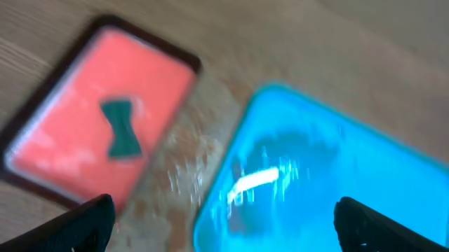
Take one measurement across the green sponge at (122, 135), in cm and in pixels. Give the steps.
Physical span ≈ 9.1 cm
Endpoints: (117, 99), (125, 157)
Span in pixels = sqrt((125 - 117)^2 + (157 - 99)^2) = 59 px
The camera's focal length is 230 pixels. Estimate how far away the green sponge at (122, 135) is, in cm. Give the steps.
Depth = focal length * physical span / span in pixels = 230 * 9.1 / 59 = 35.5 cm
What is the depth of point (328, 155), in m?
0.390
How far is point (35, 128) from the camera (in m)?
0.319
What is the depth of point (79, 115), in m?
0.336
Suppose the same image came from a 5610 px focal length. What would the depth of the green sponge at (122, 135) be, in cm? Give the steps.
Depth = focal length * physical span / span in pixels = 5610 * 9.1 / 59 = 865.3 cm
